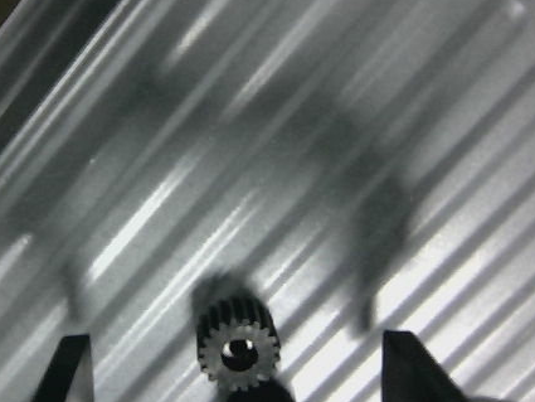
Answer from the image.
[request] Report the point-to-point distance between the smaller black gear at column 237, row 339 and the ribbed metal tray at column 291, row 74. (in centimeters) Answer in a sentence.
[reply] Between the smaller black gear at column 237, row 339 and the ribbed metal tray at column 291, row 74, the distance is 7.1 cm.
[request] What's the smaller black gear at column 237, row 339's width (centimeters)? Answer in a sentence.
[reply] A grasp on the smaller black gear at column 237, row 339 requires a jaw opening of about 2.1 cm.
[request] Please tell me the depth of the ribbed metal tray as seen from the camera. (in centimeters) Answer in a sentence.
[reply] From the lens, the ribbed metal tray is about 14.8 cm away.
